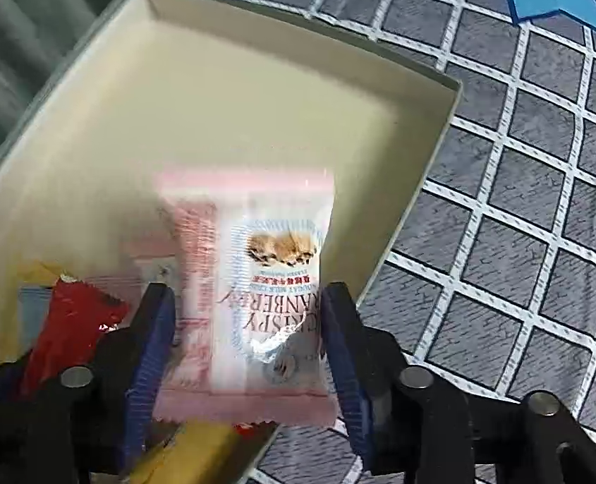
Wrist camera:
> Could you check which is nearer to the camera, the spot at pixel <8, 243> or the spot at pixel <547, 458>?
The closer one is the spot at pixel <547, 458>.
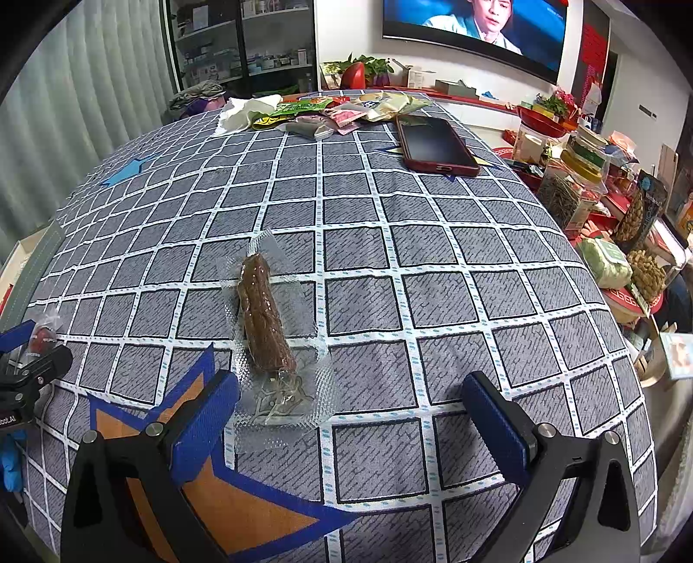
> Could you check which is nearer to the camera, the spot at pixel <212, 443> or the spot at pixel <519, 260>?
The closer one is the spot at pixel <212, 443>.
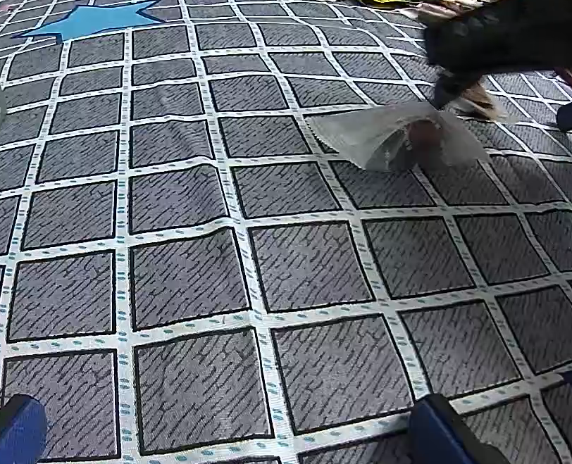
> Could you check which is nearer to the camera, the spot at pixel <509, 48> or the spot at pixel <223, 305>?
The closer one is the spot at pixel <223, 305>.
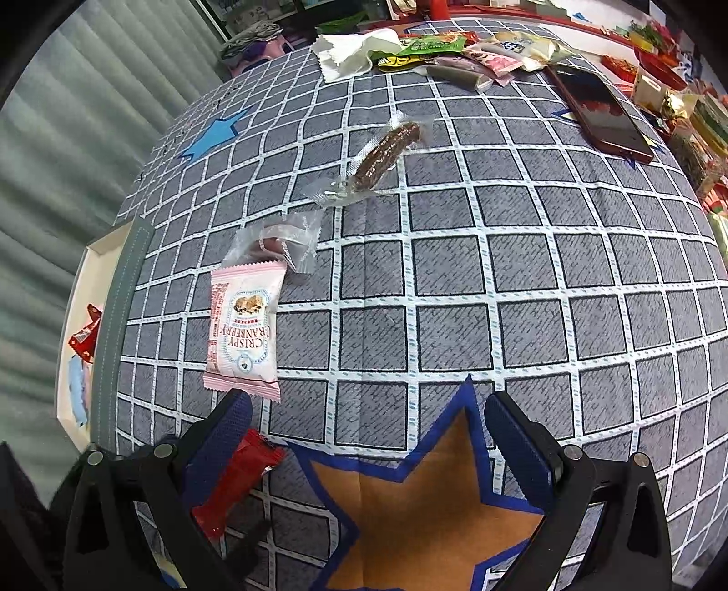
> Could you check which is nearer to the camera, the spot at pixel <370, 179> or the spot at pixel <263, 373>?
The closer one is the spot at pixel <263, 373>.
